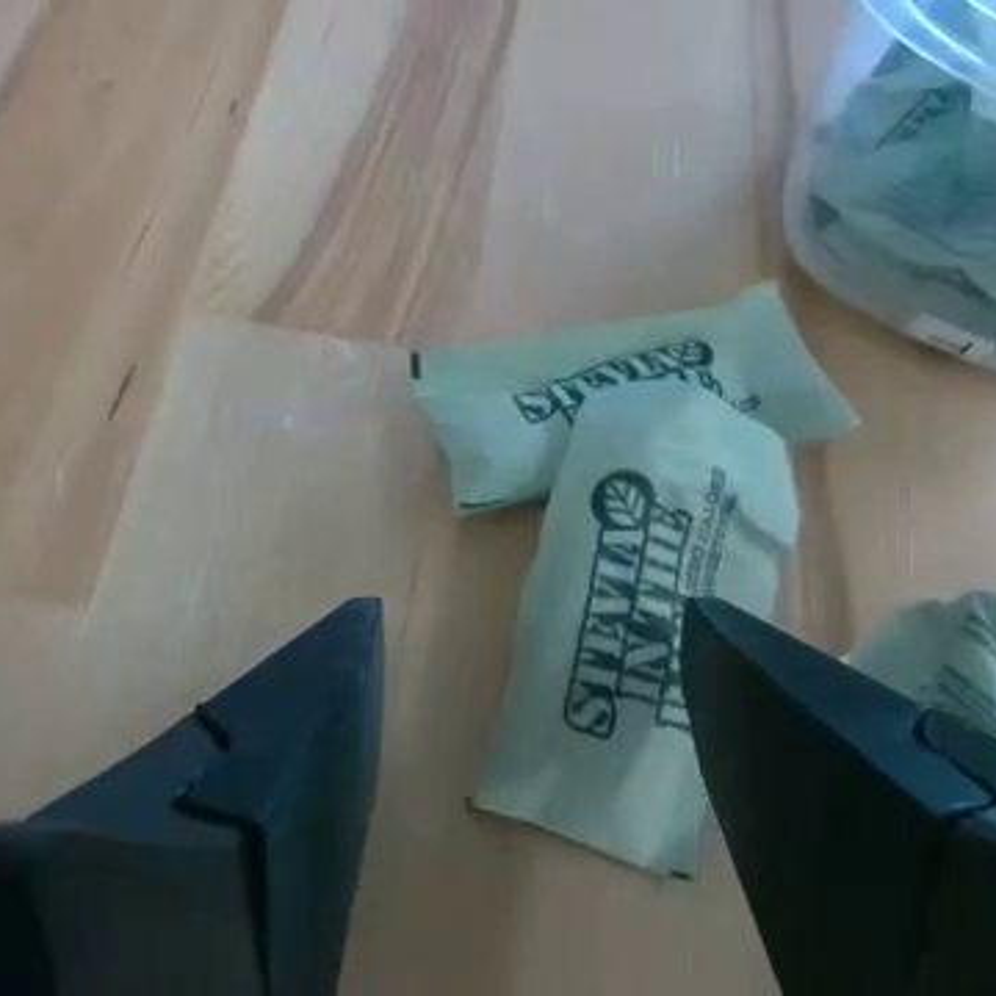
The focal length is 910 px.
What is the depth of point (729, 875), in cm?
11.0
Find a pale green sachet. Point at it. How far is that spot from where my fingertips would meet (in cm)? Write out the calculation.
Where the fingertips would meet: pixel (553, 647), depth ≈ 10.9 cm
Pale green sachet: pixel (673, 510), depth ≈ 11.8 cm
Ahead = object depth - fingertip depth = 11.8 - 10.9 = 0.9 cm
Right of the fingertips ≈ 1.7 cm
Down from the fingertips ≈ -1.6 cm
Total distance = sqrt(ahead^2 + right^2 + down^2) = sqrt(0.9^2 + 1.7^2 + (-1.6)^2) = 2.5 cm
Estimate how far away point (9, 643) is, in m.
0.114
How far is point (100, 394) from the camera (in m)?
0.130
